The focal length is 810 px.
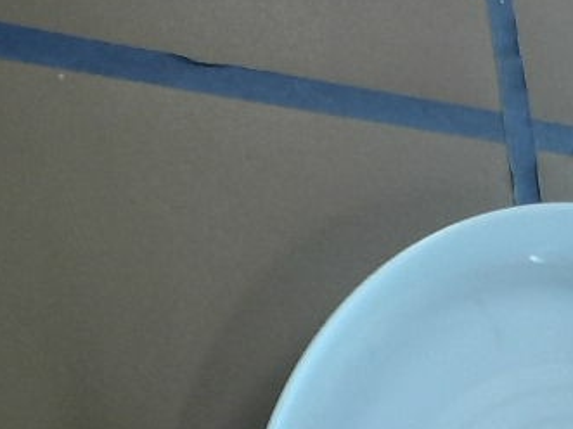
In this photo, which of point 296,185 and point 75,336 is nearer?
point 75,336

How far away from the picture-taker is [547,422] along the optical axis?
0.685 feet

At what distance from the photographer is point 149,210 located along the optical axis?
188 millimetres

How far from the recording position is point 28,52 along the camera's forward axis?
18.8 centimetres

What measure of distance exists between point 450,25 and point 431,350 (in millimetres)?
99

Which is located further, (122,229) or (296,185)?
(296,185)

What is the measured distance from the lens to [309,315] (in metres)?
0.195

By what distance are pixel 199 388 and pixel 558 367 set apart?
0.309ft

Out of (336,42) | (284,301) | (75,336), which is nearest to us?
(75,336)

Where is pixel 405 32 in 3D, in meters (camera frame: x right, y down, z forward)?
(0.034, -0.052, 0.235)

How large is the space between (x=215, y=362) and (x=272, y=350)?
14 millimetres

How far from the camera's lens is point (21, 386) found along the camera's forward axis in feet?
0.536

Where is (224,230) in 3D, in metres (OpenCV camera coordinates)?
(-0.015, 0.004, 0.194)

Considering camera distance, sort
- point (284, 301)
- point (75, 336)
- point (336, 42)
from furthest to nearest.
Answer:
point (336, 42) > point (284, 301) > point (75, 336)

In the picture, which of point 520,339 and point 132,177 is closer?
point 132,177

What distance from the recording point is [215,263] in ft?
0.624

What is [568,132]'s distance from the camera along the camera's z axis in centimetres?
24.8

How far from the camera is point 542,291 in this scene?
0.709 ft

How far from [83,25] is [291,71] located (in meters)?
0.056

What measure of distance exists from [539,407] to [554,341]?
1.8 cm

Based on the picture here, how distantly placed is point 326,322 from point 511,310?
4.9cm

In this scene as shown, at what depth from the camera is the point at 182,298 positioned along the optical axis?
185 mm

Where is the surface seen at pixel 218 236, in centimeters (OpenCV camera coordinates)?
(-1.6, 0.5, 19.3)
